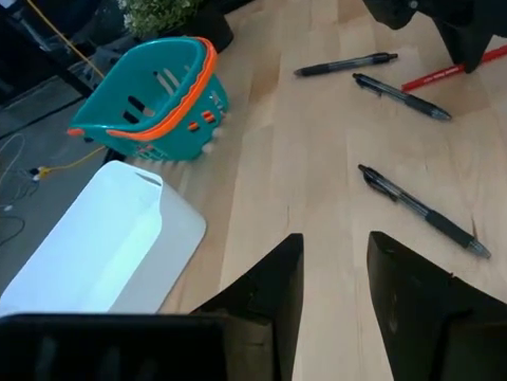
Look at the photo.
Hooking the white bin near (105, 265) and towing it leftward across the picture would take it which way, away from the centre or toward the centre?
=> Away from the centre.
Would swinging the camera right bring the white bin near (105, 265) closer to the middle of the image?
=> No.
